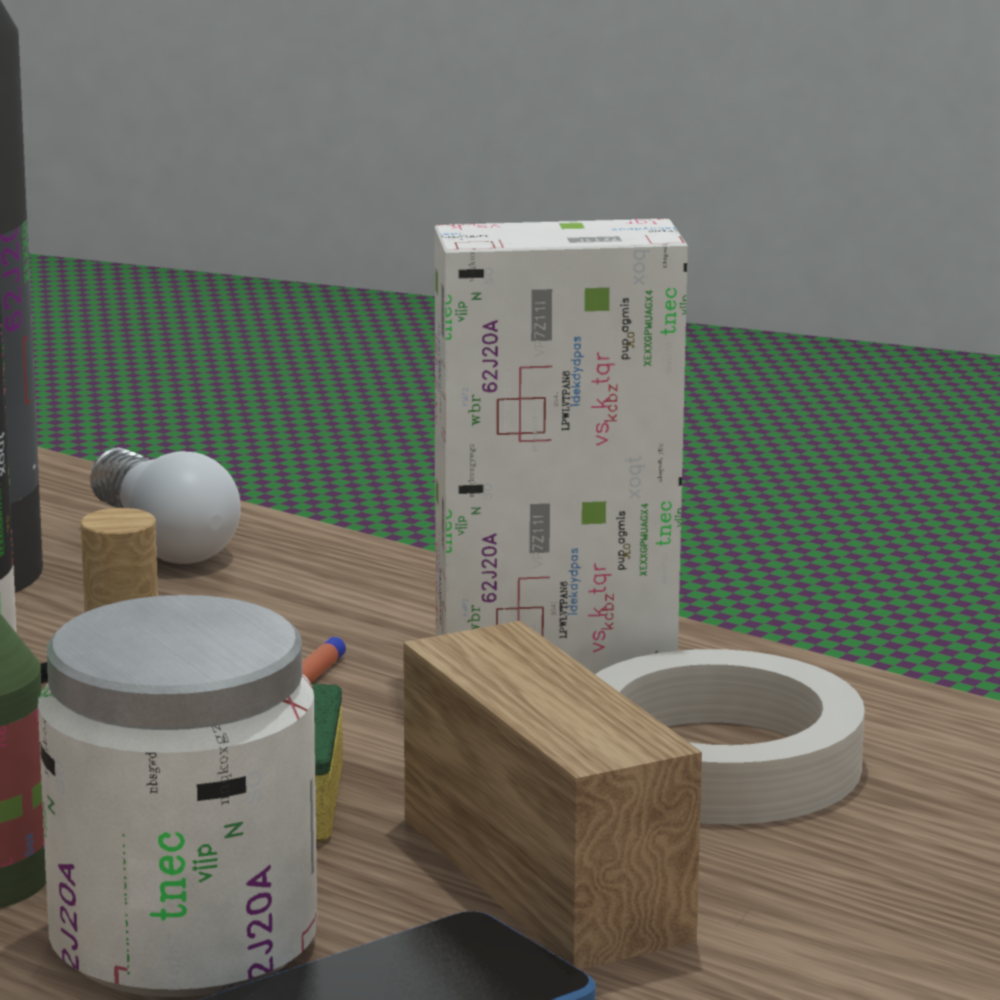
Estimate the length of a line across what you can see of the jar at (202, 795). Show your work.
True size ≈ 8.6 cm
Edges: (42, 799), (314, 793)
Size in the image = √((314 - 42)² + (799 - 793)²) = 272 px
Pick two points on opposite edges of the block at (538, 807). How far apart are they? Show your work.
True size ≈ 8.2 cm
Edges: (481, 887), (621, 694)
Size in the image = √((621 - 481)² + (887 - 694)²) = 238 px
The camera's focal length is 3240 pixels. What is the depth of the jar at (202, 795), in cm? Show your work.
Depth = focal length × true size / size in the image = 3240 × 8.6 / 272 = 102.4 cm
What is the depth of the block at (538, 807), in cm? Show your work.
Depth = focal length × true size / size in the image = 3240 × 8.2 / 238 = 111.6 cm
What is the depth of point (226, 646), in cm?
102.4
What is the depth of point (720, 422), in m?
3.70
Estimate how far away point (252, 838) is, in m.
1.01
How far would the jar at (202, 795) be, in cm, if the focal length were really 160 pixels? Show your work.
Depth = focal length × true size / size in the image = 160 × 8.6 / 272 = 5.1 cm
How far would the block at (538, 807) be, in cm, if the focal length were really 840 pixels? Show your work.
Depth = focal length × true size / size in the image = 840 × 8.2 / 238 = 28.9 cm
